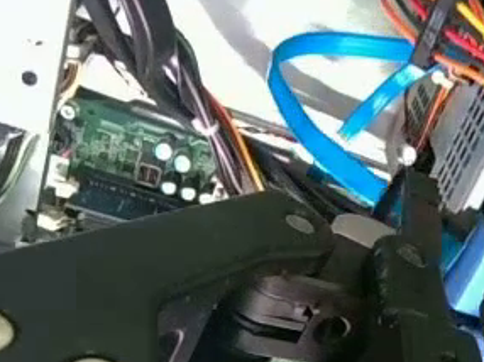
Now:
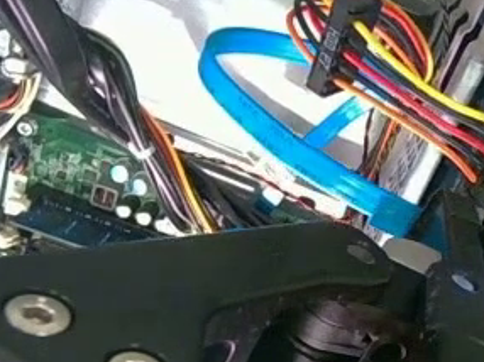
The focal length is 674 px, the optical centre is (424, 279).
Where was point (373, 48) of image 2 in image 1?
[475, 25]
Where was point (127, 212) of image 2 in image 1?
[173, 188]
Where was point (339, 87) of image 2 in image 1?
[437, 61]
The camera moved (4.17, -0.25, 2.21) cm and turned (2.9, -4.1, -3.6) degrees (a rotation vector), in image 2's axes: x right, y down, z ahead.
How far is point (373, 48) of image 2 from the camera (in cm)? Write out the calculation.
In image 1: (475, 25)
Lens distortion: small
Corrected for the turn = (475, 25) rotated by (-2.9, 4.1, 3.6) degrees = (537, 66)
Parallax in x = 537 - 373 = 164 px
Pixels from centre = 537 - 424 = 113 px
Depth = (focal length × move right - pixels from centre × move ahead) / parallax = (674 × 4.17 - 113 × 2.21) / 164 = (2810.58 - 249.73) / 164 = 2560.85 / 164 = 15.6 cm
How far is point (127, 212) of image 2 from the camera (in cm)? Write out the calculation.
In image 1: (173, 188)
Lens distortion: small
Corrected for the turn = (173, 188) rotated by (-2.9, 4.1, 3.6) degrees = (233, 211)
Parallax in x = 233 - 127 = 106 px
Pixels from centre = 233 - 424 = -191 px
Depth = (focal length × move right - pixels from centre × move ahead) / parallax = (674 × 4.17 - (-191) × 2.21) / 106 = (2810.58 - (-422.11)) / 106 = 3232.69 / 106 = 30.5 cm
